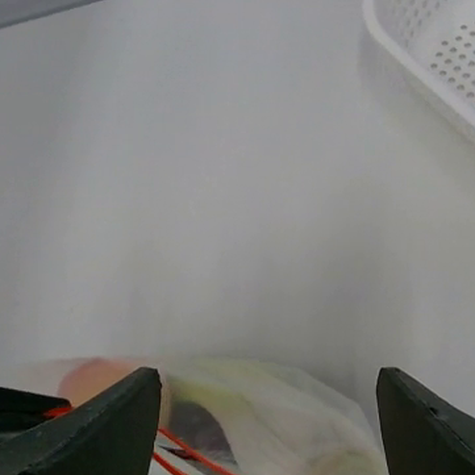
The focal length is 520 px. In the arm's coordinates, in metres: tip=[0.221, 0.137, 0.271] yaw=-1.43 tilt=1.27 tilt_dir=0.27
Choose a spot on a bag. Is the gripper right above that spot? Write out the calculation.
Bag: pixel (255, 434)
Going straight down, the gripper lands at: (405, 453)
Offset right in the picture: about -0.114 m
Offset up in the picture: about 0.018 m
Picture right, in the arm's axes = (cos(yaw), sin(yaw)) = (cos(-1.43), sin(-1.43)) = (0.140, -0.990)
Picture up, in the arm's axes = (-sin(yaw), cos(yaw)) = (0.990, 0.140)
Move = offset right * picture right + offset up * picture up = -0.114 * (0.140, -0.990) + 0.018 * (0.990, 0.140) = (0.002, 0.115) m
Goal = tip + move = (0.221, 0.137) + (0.002, 0.115) = (0.223, 0.252) m
Distance to move = sqrt(0.002^2 + 0.115^2) = 0.115 m
Lined up (within 0.02 m)? 0.115 >= 0.02, so no
